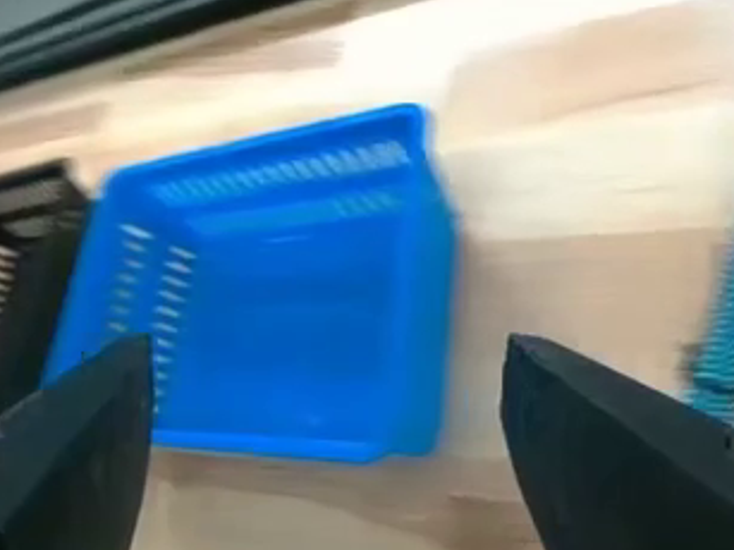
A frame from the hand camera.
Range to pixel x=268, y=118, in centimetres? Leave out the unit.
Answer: 37.3
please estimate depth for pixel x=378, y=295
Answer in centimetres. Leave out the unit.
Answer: 29.9
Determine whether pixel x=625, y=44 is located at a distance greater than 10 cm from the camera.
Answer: Yes.
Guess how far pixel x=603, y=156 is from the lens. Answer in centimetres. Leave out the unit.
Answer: 27.6
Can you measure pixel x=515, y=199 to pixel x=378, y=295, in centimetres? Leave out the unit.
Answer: 6.1
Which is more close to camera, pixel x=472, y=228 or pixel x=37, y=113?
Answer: pixel x=472, y=228
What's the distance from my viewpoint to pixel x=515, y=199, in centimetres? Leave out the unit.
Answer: 28.8
